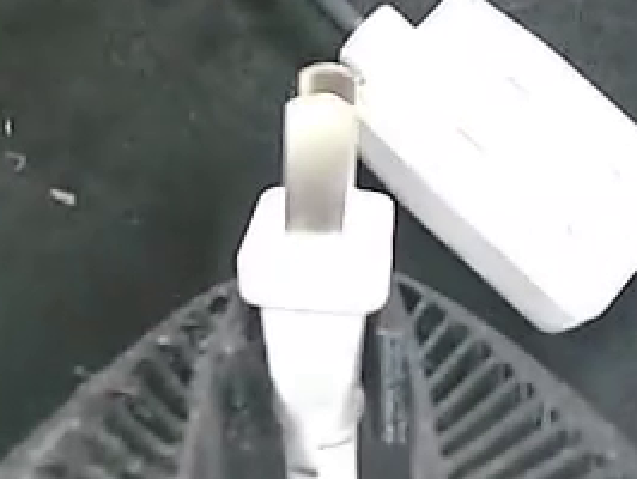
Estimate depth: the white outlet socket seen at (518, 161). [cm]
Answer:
15.6 cm
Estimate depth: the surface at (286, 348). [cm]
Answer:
11.7 cm
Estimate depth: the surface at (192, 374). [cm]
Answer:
10.8 cm
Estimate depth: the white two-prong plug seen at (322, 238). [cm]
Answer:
11.4 cm
